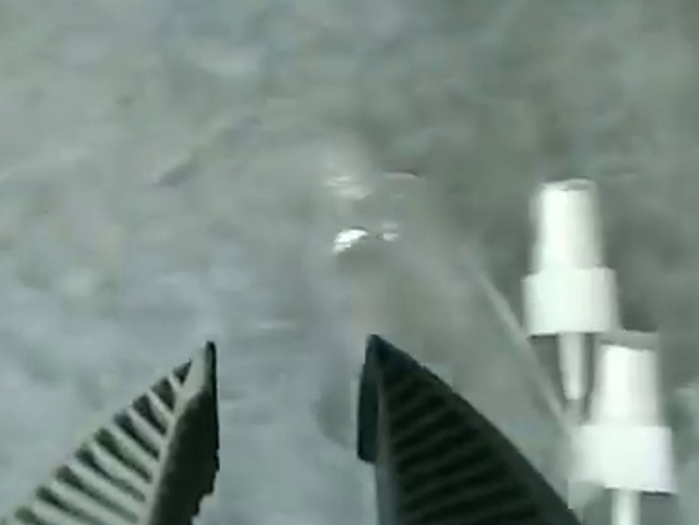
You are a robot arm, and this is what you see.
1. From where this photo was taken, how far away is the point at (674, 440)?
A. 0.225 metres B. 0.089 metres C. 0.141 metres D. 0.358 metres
A. 0.225 metres
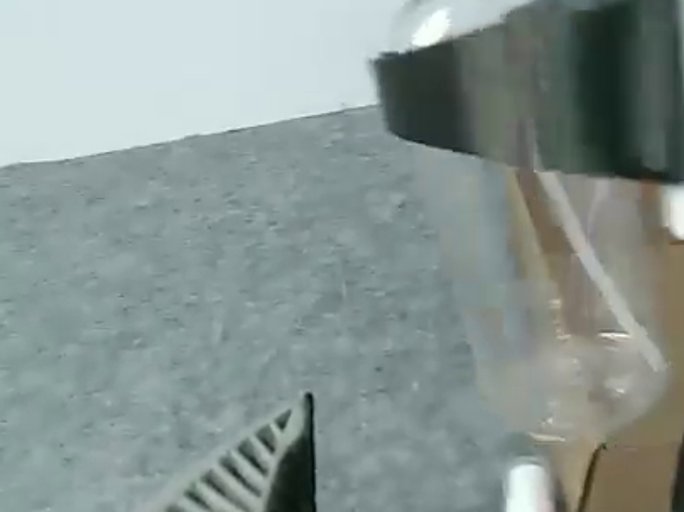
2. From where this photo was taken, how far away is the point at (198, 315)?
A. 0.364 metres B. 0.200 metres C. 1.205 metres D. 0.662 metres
A. 0.364 metres
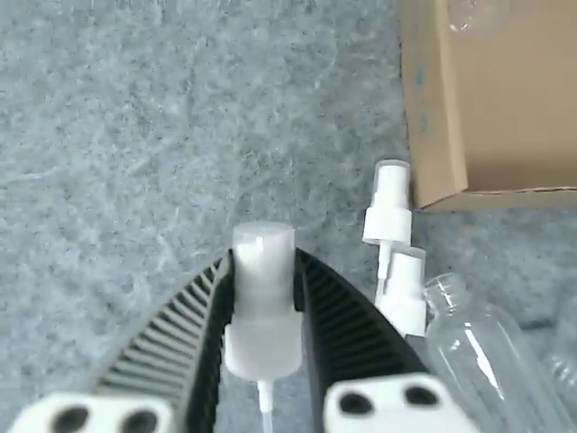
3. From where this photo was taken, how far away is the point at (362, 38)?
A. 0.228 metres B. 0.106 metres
A. 0.228 metres
